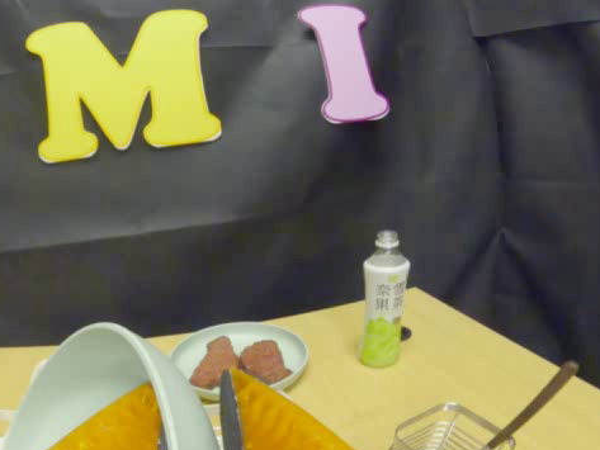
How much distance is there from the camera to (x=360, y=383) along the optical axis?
0.519 m

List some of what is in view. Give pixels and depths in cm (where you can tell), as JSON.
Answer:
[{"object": "basket", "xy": [448, 448], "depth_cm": 31.5}, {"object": "plate", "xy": [90, 406]}]

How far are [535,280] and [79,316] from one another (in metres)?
1.071

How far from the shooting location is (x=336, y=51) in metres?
0.799

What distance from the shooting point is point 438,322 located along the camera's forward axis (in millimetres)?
678

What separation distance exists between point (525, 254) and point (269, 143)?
0.739 m

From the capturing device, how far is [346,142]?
2.749ft

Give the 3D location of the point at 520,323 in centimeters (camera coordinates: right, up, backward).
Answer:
(63.2, -30.7, -98.0)

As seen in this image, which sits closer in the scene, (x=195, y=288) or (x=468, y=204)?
(x=195, y=288)

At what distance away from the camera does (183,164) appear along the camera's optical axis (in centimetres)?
71.4

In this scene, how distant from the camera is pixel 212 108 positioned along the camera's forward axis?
28.33 inches

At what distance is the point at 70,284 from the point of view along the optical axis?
661 mm

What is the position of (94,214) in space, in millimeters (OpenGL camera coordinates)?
(-363, 19, -663)

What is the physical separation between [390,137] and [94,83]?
0.624 metres

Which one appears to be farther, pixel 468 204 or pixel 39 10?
pixel 468 204

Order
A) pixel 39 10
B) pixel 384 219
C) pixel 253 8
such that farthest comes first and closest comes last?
pixel 384 219
pixel 253 8
pixel 39 10

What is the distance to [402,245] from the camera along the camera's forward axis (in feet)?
3.070

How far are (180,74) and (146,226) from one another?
1.094ft
